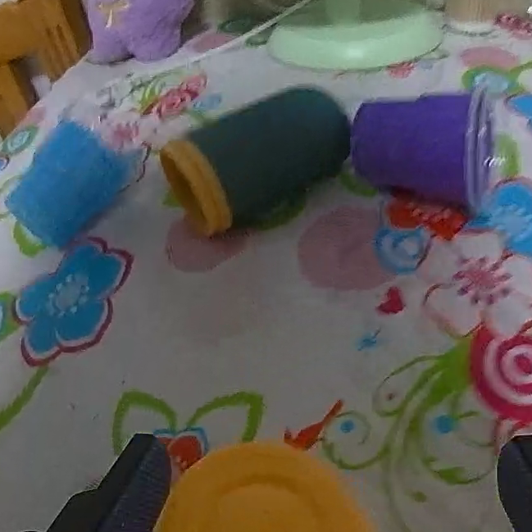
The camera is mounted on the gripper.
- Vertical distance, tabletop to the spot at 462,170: 0.044 m
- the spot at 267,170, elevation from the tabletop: 0.035 m
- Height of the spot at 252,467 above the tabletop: 0.083 m
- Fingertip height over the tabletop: 0.084 m
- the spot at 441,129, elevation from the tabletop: 0.058 m
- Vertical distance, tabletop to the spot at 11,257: 0.000 m
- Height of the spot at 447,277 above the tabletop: 0.000 m
